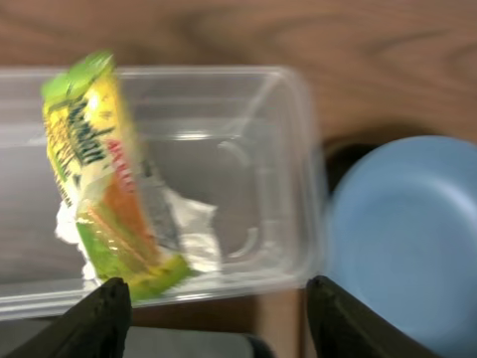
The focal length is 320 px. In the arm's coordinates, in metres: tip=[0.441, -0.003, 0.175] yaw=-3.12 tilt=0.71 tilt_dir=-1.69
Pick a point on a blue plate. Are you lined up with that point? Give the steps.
Blue plate: pixel (429, 243)
Spot straight below the gripper: (186, 272)
Gap right in the picture ≈ 0.222 m
Gap up in the picture ≈ 0.026 m
Picture right, in the arm's axes = (cos(yaw), sin(yaw)) = (cos(-3.12), sin(-3.12)) = (-1.000, -0.022)
Picture up, in the arm's axes = (-sin(yaw), cos(yaw)) = (0.022, -1.000)
Move = gap right × picture right + gap up × picture up = 0.222 × (-1.000, -0.022) + 0.026 × (0.022, -1.000) = (-0.221, -0.031) m
New position = tip + move = (0.441, -0.003) + (-0.221, -0.031) = (0.220, -0.034) m
Distance to move = √((-0.221)² + (-0.031)²) = 0.223 m
Lined up (within 0.02 m)? 0.223 ≥ 0.02, so no
